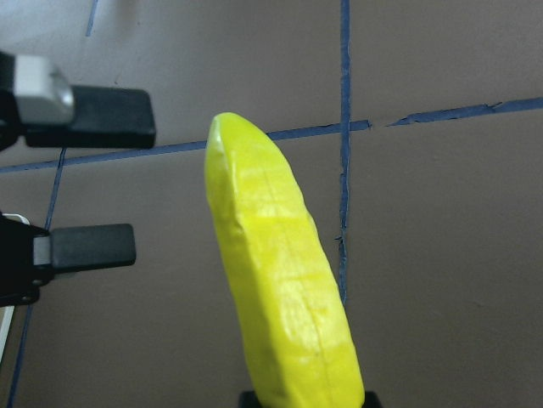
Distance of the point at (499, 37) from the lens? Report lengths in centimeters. 35.2 cm
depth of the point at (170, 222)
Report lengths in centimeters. 44.3 cm
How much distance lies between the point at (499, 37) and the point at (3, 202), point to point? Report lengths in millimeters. 654 mm
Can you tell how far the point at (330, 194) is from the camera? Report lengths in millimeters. 377 mm
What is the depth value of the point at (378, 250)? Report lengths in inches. 13.6 in
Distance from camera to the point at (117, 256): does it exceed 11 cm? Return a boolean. True
